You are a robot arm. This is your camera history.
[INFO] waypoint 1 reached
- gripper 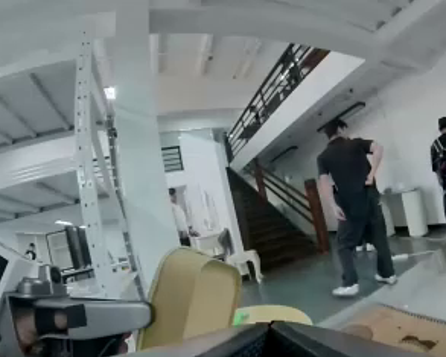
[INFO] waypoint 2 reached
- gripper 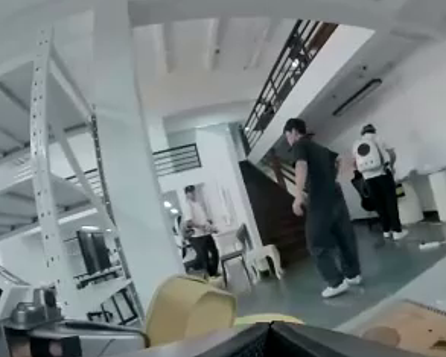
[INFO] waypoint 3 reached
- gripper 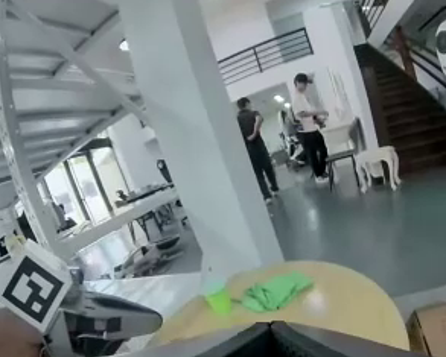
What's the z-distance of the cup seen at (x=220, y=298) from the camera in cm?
53 cm.
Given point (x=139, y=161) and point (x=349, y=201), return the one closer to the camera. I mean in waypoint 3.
Point (x=349, y=201).
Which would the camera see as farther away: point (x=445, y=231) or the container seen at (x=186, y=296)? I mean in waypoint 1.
Point (x=445, y=231).
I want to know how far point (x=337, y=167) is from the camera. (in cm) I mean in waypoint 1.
174 cm.
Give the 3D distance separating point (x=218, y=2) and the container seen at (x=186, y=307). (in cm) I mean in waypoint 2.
190 cm.
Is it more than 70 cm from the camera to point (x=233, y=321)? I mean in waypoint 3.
No.
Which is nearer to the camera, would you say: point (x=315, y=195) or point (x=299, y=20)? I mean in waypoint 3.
Point (x=315, y=195).
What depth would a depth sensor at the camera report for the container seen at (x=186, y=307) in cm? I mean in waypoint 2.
20 cm.
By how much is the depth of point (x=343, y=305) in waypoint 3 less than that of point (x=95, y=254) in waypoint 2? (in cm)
206 cm.
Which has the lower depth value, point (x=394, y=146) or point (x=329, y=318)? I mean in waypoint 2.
Point (x=329, y=318).
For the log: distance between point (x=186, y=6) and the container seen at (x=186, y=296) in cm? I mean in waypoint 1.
186 cm.
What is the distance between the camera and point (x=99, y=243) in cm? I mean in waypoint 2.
267 cm.
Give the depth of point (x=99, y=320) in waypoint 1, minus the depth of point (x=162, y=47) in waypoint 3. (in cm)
-56 cm.
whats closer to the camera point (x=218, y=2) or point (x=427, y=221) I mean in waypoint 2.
Point (x=218, y=2).
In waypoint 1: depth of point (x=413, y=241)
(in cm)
234 cm.
